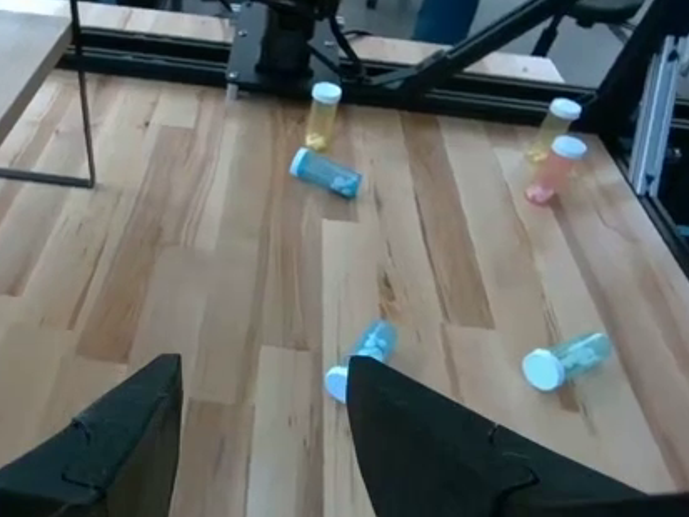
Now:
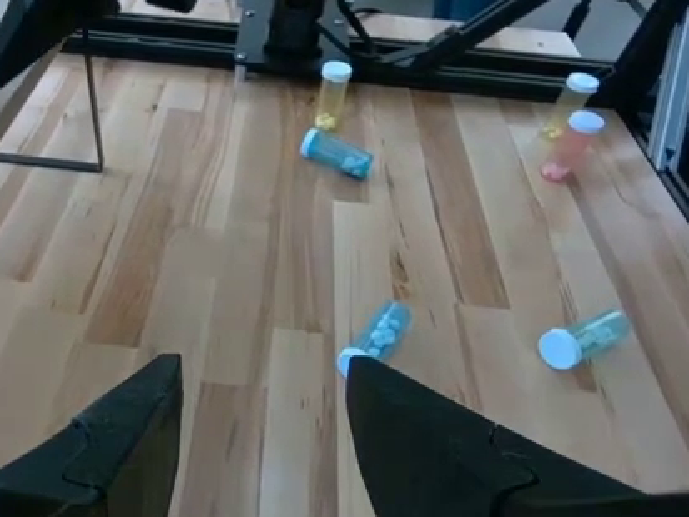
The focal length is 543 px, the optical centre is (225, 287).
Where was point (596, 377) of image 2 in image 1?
[578, 397]
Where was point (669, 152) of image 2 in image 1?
[649, 177]
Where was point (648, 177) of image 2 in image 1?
[629, 201]
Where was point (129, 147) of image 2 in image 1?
[120, 163]
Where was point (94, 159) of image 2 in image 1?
[85, 174]
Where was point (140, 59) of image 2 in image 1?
[134, 76]
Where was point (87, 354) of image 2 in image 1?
[75, 370]
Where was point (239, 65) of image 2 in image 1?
[231, 84]
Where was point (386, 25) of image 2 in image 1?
[376, 48]
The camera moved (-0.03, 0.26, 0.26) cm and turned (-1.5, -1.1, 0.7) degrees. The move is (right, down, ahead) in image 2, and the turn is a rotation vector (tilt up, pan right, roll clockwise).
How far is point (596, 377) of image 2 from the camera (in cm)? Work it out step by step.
Match in image 1: (578, 397)
Lens distortion: small
Corrected for the turn = (578, 397) rotated by (1.5, 1.1, -0.7) degrees = (592, 379)
Shift in x = 592 − 596 = -4 px, too small to triangulate
Estimated depth ≈ 36.5 cm
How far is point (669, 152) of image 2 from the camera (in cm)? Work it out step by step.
Match in image 1: (649, 177)
Lens distortion: too large to triangulate
Estimated depth ≈ 52.2 cm
